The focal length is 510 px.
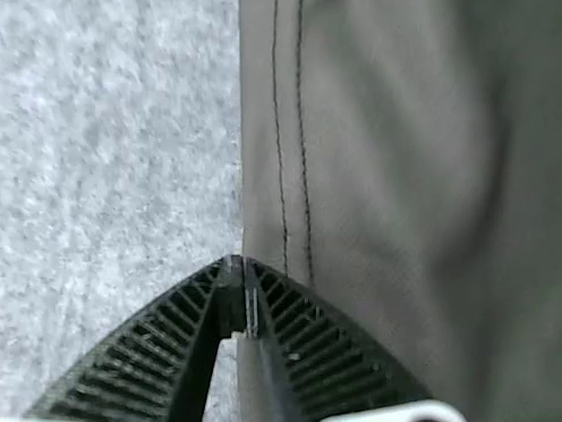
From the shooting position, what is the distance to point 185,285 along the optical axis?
115 millimetres

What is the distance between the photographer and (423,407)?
0.079m

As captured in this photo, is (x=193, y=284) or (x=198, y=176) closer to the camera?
(x=193, y=284)

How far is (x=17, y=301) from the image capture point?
5.75 inches

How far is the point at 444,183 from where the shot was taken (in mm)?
134

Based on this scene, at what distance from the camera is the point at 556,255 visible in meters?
0.136

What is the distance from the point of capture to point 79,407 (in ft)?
0.268

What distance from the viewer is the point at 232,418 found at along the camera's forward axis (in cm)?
14.1

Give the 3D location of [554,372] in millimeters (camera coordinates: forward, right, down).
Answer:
(137, 70, 41)

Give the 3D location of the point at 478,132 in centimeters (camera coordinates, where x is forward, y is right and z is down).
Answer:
(13.2, 5.0, -2.0)

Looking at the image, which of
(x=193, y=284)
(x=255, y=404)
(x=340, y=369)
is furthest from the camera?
(x=255, y=404)

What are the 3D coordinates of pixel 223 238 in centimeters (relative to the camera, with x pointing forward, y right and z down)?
(14.2, -1.6, 0.8)

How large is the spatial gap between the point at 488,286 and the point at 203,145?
84 mm

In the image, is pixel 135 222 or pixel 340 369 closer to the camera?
pixel 340 369

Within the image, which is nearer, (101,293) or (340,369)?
(340,369)

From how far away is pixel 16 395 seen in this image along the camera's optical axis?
0.148 meters

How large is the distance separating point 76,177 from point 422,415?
10.9cm

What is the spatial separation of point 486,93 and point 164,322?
0.315 feet

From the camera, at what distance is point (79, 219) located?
14.4cm

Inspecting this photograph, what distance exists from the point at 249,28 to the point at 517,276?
3.78 inches

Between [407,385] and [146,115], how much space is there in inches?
3.81

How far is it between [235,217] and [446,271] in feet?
0.188

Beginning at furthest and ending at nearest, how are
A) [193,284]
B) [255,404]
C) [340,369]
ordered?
[255,404] > [193,284] > [340,369]
